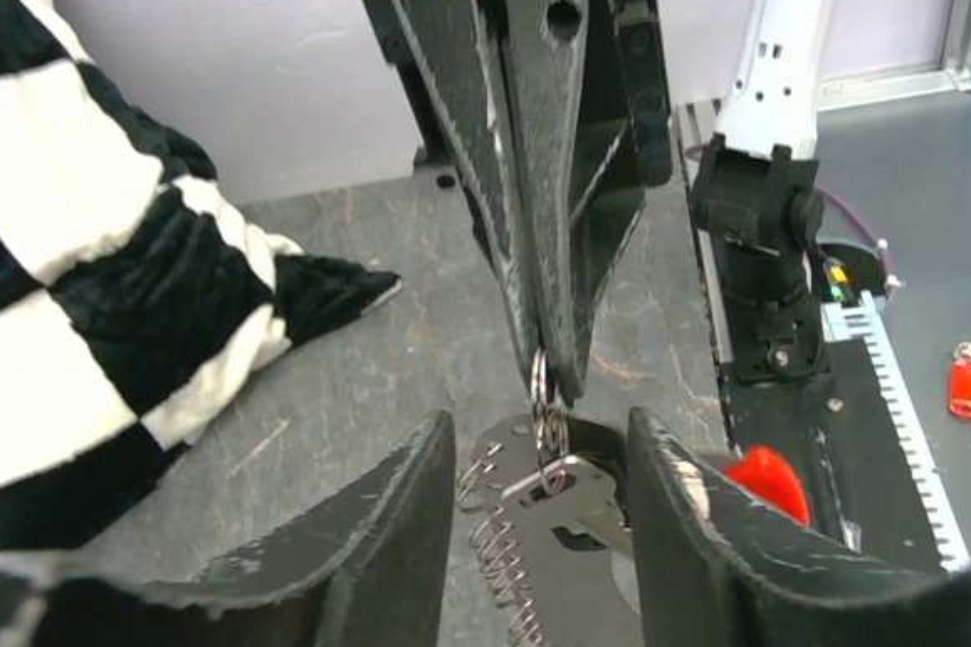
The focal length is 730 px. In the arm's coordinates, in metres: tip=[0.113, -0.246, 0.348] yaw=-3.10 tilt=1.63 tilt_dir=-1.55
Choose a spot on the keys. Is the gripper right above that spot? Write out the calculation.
Keys: at (582, 494)
Where the gripper would land: (541, 433)
Error right in the picture: about 0.006 m
Error up in the picture: about -0.007 m
Picture right, in the arm's axes = (cos(yaw), sin(yaw)) = (cos(-3.10), sin(-3.10)) = (-0.999, -0.042)
Picture up, in the arm's axes = (-sin(yaw), cos(yaw)) = (0.042, -0.999)
Move = error right * picture right + error up * picture up = 0.006 * (-0.999, -0.042) + (-0.007) * (0.042, -0.999) = (-0.006, 0.007) m
New position = tip + move = (0.113, -0.246) + (-0.006, 0.007) = (0.107, -0.239) m
Distance to move = sqrt((-0.006)^2 + 0.007^2) = 0.009 m
Lined up (within 0.02 m)? 0.009 < 0.02, so yes
